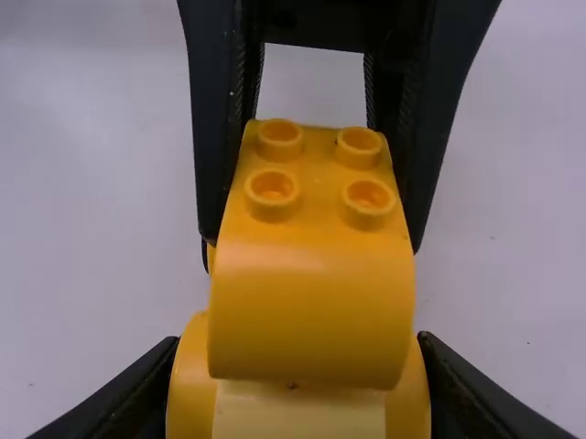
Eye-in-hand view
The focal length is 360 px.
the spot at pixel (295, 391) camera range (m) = 0.065
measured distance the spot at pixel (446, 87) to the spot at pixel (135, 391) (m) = 0.081
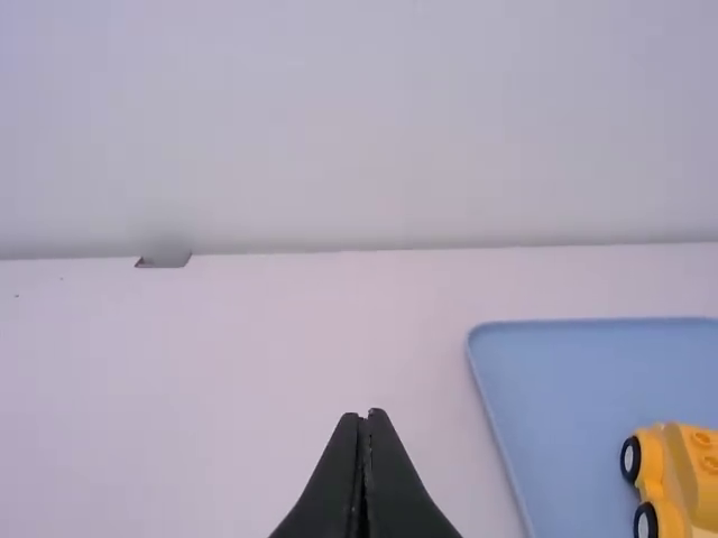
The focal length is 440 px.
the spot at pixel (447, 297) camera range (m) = 0.484
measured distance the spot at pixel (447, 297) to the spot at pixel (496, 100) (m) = 0.237
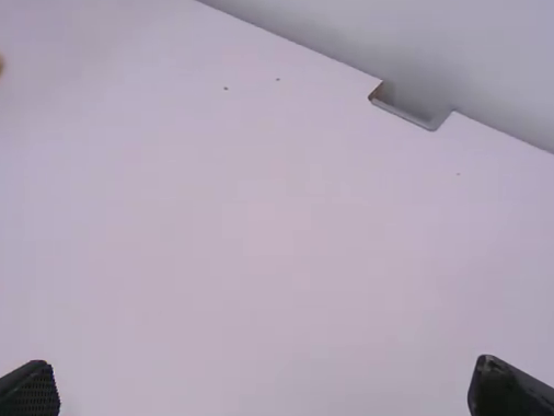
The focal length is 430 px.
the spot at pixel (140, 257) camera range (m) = 0.296
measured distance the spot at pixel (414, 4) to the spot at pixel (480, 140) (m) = 0.118
